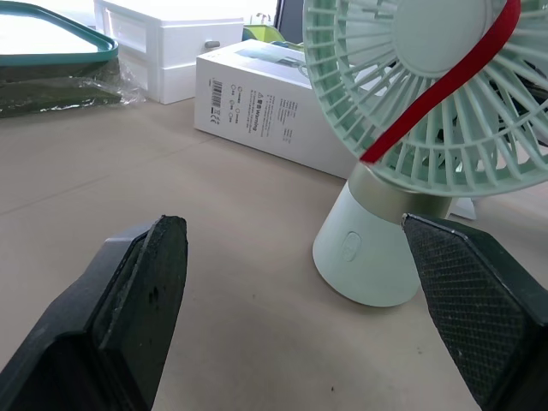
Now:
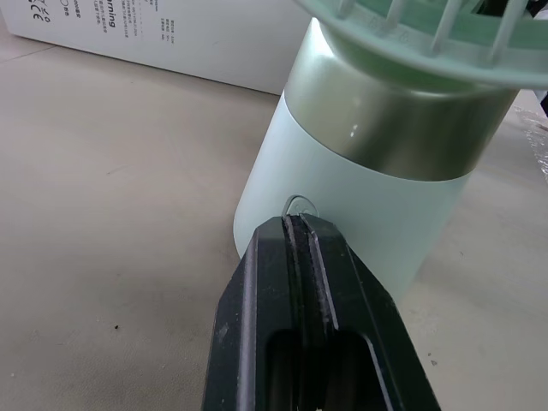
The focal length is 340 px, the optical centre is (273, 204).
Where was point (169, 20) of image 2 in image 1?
[290, 130]
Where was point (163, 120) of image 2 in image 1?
[278, 191]
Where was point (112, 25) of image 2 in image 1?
[254, 129]
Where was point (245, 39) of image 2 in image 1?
[335, 146]
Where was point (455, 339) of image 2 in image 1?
[437, 345]
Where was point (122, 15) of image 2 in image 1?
[262, 125]
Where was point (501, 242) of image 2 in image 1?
hidden
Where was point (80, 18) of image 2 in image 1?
[236, 124]
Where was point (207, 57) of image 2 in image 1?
[309, 153]
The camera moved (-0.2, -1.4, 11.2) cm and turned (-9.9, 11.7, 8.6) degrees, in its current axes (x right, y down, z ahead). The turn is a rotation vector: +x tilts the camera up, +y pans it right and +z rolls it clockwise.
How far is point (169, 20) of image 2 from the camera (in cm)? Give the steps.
In image 1: (290, 130)
Lens distortion: small
Corrected for the turn = (290, 130) rotated by (9.9, -11.7, -8.6) degrees = (202, 67)
Shift in y = 67 − 20 = 47 px
Pixels from centre = 67 − 204 = -137 px
Depth = (focal length × move down − pixels from centre × move ahead) ÷ shift = (340 × (-1.4) − (-137) × 11.2) ÷ 47 = (-476 − (-1534.4)) ÷ 47 = 1058.4 ÷ 47 = 22.5 cm
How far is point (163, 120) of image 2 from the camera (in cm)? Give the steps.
In image 1: (278, 191)
Lens distortion: small
Corrected for the turn = (278, 191) rotated by (9.9, -11.7, -8.6) degrees = (201, 135)
Shift in x = 201 − 163 = 38 px
Pixels from centre = 201 − 273 = -72 px
Depth = (focal length × move right − pixels from centre × move ahead) ÷ shift = (340 × (-0.2) − (-72) × 11.2) ÷ 38 = (-68 − (-806.4)) ÷ 38 = 738.4 ÷ 38 = 19.4 cm
